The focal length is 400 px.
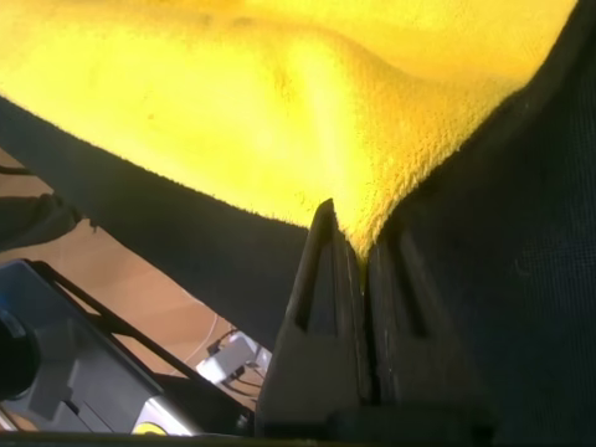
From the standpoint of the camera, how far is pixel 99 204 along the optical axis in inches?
11.22

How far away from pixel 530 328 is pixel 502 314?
13mm

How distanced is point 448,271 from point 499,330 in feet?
0.118

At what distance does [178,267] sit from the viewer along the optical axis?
0.267 meters

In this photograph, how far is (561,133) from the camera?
0.146m

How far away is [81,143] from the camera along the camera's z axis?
0.277m

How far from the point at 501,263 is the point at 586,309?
0.039 metres

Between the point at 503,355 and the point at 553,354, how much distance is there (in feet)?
0.067

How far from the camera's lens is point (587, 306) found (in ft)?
0.526

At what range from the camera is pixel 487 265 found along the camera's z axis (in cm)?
17.3

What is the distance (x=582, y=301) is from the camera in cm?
16.1

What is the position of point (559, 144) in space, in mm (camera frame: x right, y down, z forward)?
(100, -30, 148)

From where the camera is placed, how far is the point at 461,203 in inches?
6.77

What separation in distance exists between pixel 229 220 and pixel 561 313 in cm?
17.4

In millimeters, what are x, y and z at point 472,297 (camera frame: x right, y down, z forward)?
(80, 34, 179)

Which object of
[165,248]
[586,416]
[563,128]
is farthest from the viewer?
[165,248]

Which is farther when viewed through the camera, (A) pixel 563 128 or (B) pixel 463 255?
(B) pixel 463 255

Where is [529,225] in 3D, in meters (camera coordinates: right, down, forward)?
(0.097, 0.001, 0.162)

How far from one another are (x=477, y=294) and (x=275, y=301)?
0.370 ft

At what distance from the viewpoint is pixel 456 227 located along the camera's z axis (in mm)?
175

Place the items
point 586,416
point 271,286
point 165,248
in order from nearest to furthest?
1. point 586,416
2. point 271,286
3. point 165,248

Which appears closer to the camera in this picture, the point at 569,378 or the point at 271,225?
the point at 569,378

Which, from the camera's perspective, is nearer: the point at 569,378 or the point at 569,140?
the point at 569,140
